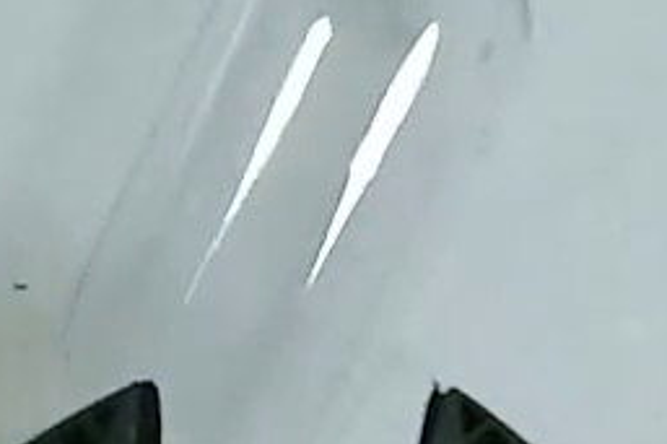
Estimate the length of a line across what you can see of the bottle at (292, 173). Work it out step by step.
True size ≈ 4.8 cm
Edge pixels: (163, 110), (428, 240)
Apparent size = √((428 − 163)² + (240 − 110)²) = 295 px
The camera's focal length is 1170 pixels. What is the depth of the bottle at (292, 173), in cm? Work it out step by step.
Distance from the camera = focal length × true size / apparent size = 1170 × 4.8 / 295 = 19.0 cm
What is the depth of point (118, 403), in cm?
13.4
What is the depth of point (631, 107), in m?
0.192
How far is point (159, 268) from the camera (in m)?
0.187
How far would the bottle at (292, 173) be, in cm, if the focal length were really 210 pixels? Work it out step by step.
Distance from the camera = focal length × true size / apparent size = 210 × 4.8 / 295 = 3.4 cm
